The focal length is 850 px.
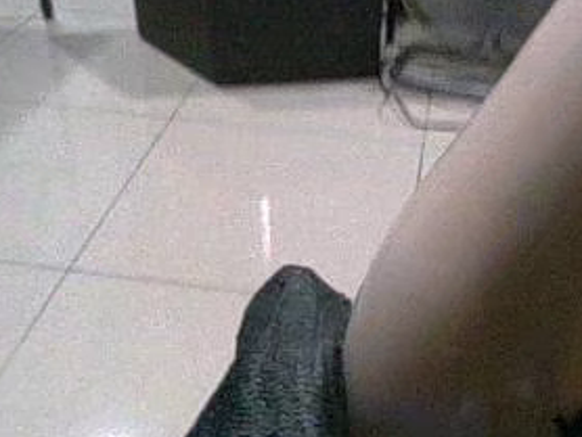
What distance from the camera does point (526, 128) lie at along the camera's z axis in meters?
0.06

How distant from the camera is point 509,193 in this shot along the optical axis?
6.1cm

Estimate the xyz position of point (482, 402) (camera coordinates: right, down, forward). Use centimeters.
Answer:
(1.5, 1.4, 6.4)

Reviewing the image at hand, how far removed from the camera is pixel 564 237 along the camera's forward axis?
0.06 meters

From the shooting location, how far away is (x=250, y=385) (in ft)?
0.22

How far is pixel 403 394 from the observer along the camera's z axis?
0.219 feet

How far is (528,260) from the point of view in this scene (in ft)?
0.20

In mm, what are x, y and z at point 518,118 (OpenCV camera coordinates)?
(17, -7, 61)

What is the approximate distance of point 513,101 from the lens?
0.06 m

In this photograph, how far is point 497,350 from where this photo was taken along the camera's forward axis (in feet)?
0.20

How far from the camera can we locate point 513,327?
61 mm
